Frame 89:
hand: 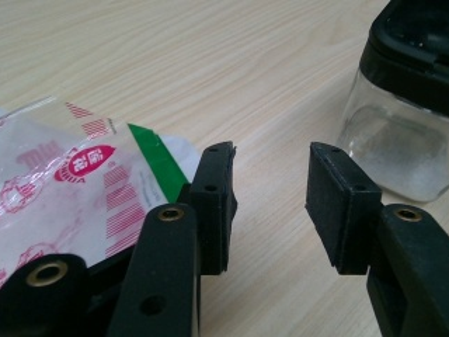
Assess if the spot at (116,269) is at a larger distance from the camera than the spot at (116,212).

Nope.

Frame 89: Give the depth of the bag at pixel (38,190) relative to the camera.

Looks like 0.148 m.

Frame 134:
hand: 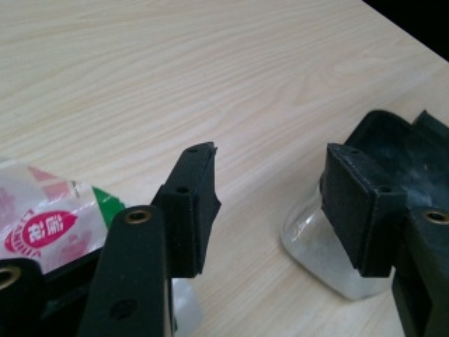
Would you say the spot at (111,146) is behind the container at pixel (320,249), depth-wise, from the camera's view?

Yep.

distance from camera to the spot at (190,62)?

0.296 m from the camera.

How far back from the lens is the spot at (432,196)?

Around 0.148 m.

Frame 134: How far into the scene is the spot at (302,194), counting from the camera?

Depth: 0.232 m.

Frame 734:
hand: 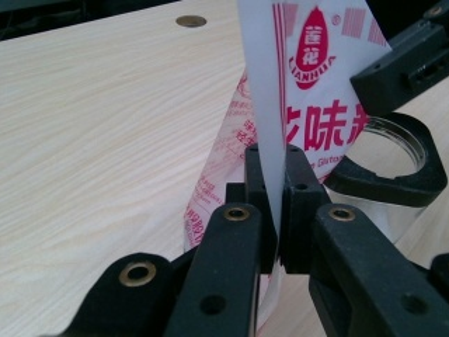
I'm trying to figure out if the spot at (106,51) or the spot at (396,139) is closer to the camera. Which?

The spot at (396,139) is nearer.

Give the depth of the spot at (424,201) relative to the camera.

The depth is 0.160 m.

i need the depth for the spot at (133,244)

Depth: 0.225 m.

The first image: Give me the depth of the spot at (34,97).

About 0.235 m from the camera.

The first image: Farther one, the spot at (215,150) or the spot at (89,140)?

the spot at (89,140)

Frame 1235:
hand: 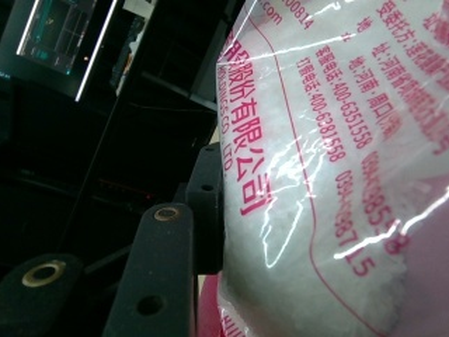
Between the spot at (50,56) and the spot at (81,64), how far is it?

They're about 0.127 m apart.

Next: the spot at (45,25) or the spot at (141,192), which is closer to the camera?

That would be the spot at (45,25).

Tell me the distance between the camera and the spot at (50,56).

1.454 m, roughly.

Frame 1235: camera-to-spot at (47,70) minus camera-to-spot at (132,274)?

The spot at (47,70) is farther by 1.415 m.

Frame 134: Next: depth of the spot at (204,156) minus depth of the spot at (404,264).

Roughly 0.024 m.

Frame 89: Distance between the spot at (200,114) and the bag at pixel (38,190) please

Estimated: 0.111 m.

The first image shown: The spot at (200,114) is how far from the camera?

Close to 0.221 m.

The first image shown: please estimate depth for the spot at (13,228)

It's about 0.138 m away.

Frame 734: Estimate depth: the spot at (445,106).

The depth is 0.357 m.

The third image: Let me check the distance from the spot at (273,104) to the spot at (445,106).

Just about 0.393 m.

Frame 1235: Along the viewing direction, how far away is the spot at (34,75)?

It's roughly 1.463 m from the lens.

